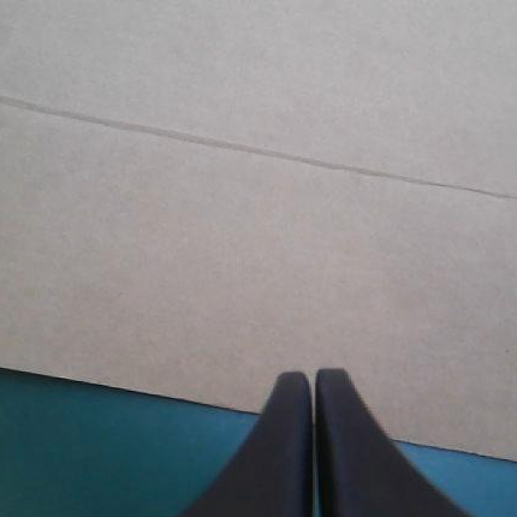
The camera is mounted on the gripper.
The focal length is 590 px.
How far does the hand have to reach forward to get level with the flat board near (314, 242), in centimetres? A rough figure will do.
Along the gripper's pointing direction, the flat board near (314, 242) lies ahead of the fingertips by 12 cm.
